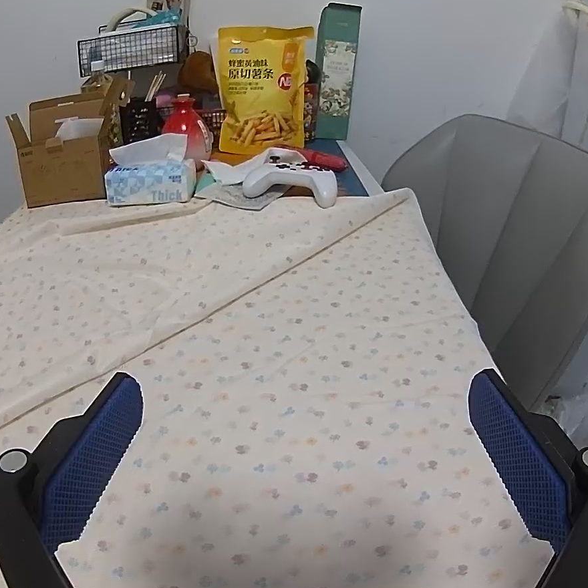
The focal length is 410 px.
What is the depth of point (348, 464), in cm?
27.1
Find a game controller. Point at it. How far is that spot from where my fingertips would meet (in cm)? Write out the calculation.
Where the fingertips would meet: at (302, 367), depth ≈ 13.1 cm
Game controller: at (312, 177), depth ≈ 64.9 cm
Ahead = object depth - fingertip depth = 64.9 - 13.1 = 51.8 cm
Right of the fingertips ≈ 1.5 cm
Down from the fingertips ≈ -16.7 cm
Distance = √(ahead² + right² + down²) = √(51.8² + 1.5² + (-16.7)²) = 54.4 cm
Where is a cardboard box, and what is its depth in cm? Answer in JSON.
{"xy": [60, 171], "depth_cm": 60.2}
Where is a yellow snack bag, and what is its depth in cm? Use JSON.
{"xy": [260, 59], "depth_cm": 79.2}
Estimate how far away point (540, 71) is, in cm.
100.3
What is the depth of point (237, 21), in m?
0.916
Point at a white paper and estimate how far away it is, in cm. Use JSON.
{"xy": [168, 147], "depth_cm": 61.9}
